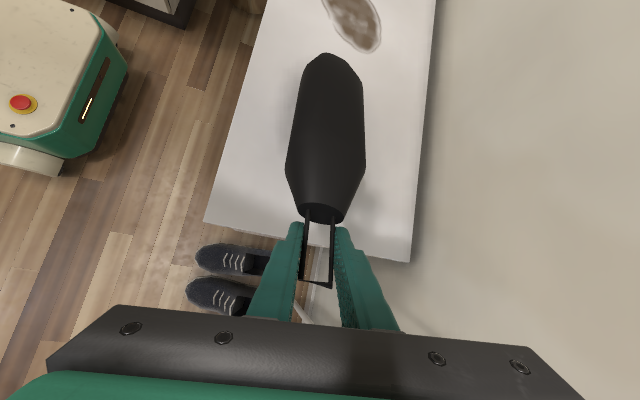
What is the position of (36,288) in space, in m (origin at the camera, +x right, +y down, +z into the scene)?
(-0.770, 0.240, 0.647)

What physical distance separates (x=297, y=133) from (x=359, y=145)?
57 millimetres

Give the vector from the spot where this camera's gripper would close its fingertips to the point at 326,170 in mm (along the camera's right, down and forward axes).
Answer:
(7, -56, -12)

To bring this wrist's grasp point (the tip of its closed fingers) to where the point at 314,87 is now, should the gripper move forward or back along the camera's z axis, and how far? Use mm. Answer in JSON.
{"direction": "forward", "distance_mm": 37}

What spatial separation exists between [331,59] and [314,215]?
0.205m

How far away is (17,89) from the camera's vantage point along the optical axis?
0.526 metres

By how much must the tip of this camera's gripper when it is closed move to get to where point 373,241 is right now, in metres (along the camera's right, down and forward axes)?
(0.081, 0.029, 0.147)

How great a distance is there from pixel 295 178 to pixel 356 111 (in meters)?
0.104

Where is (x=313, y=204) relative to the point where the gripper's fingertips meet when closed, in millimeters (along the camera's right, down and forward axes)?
(-3, -29, -16)

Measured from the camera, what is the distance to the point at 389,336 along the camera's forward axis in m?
0.072

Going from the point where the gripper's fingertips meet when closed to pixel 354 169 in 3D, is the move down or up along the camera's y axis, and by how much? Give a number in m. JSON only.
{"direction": "up", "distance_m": 0.058}

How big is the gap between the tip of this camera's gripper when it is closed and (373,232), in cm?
17.1

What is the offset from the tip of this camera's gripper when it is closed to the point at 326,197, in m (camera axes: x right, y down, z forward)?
(0.007, -0.034, -0.016)

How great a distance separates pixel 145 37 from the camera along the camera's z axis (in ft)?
2.720

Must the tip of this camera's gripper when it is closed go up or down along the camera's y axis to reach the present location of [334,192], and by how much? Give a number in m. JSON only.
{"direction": "up", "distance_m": 0.038}

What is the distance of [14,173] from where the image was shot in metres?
0.671

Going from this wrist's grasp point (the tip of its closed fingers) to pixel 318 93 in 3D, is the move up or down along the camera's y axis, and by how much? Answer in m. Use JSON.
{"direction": "up", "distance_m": 0.138}

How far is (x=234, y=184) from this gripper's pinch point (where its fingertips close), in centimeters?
15.9

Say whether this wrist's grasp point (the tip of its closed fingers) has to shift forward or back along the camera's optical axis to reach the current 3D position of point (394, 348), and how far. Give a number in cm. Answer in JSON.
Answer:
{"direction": "back", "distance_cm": 13.8}

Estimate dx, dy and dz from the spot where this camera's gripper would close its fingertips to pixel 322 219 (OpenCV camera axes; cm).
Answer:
(0.4, -1.5, 0.1)
